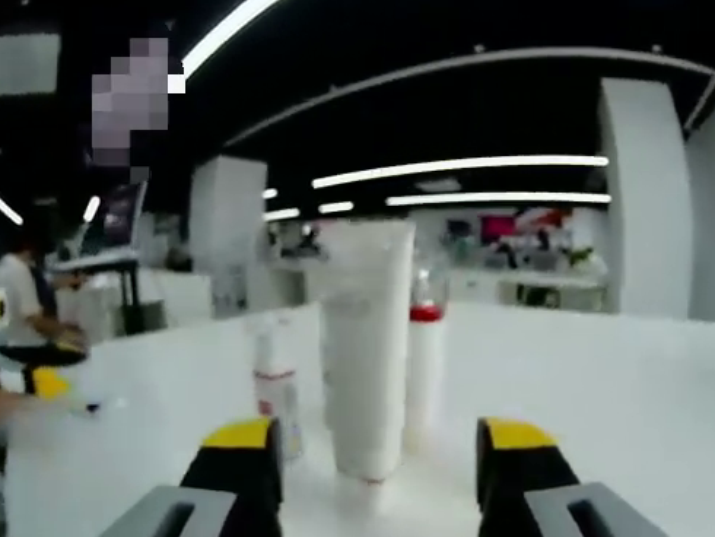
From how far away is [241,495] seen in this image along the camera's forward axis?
5.9 cm

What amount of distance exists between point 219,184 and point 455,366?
172.48 inches

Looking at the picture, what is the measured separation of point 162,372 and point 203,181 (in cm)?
451.1

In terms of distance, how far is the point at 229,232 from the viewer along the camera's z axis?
4.08m

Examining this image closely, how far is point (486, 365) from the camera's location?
1.480 feet

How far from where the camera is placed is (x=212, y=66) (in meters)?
2.51

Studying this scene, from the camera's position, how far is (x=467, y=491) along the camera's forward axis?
0.651 ft

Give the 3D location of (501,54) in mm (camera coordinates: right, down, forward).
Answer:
(1141, -1811, 1924)

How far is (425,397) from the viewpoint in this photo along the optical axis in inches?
9.33

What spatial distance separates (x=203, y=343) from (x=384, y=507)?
51.5 centimetres

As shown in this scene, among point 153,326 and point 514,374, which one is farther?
point 153,326

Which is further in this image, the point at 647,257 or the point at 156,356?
the point at 647,257

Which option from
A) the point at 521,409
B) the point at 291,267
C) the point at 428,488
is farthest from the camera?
the point at 291,267

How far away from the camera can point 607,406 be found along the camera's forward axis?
272 millimetres

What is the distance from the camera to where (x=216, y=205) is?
398.1 cm

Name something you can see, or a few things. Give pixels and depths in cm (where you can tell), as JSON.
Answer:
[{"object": "person", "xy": [21, 304]}, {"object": "clear-capped bottle", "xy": [423, 355]}, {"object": "small white bottle", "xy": [275, 381], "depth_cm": 21.8}, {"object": "tall white tube", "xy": [365, 361], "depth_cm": 16.3}]

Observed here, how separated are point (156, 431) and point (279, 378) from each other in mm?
191

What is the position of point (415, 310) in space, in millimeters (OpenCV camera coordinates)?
(46, 33, 242)
